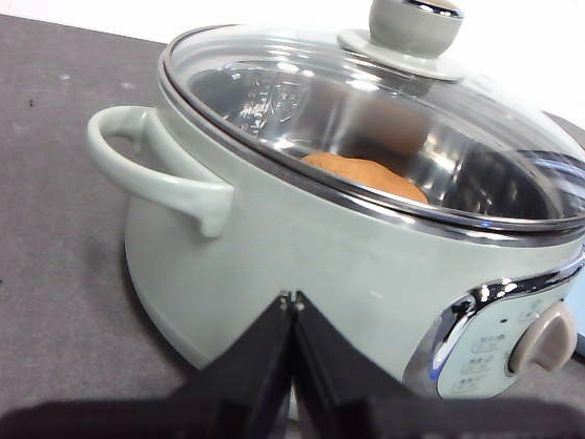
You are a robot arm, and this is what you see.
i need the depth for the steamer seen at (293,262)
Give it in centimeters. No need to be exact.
Somewhere near 19 centimeters.

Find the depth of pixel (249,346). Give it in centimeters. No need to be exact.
Close to 10 centimeters.

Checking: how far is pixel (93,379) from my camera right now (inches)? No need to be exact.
The camera is 9 inches from pixel (93,379).

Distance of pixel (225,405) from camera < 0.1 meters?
Yes.

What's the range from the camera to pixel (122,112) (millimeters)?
217 millimeters.

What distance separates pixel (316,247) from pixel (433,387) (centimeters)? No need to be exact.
That's roughly 9 centimeters.

